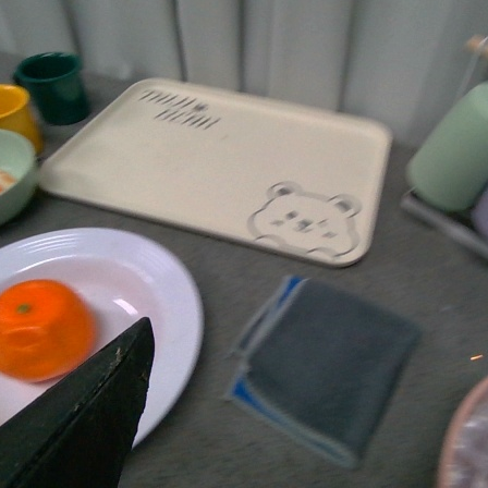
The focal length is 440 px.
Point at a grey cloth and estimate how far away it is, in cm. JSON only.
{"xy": [326, 363], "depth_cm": 34.6}
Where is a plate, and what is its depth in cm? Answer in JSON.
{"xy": [151, 293], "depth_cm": 38.3}
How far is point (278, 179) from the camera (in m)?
0.53
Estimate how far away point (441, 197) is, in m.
0.43
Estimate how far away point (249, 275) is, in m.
0.42
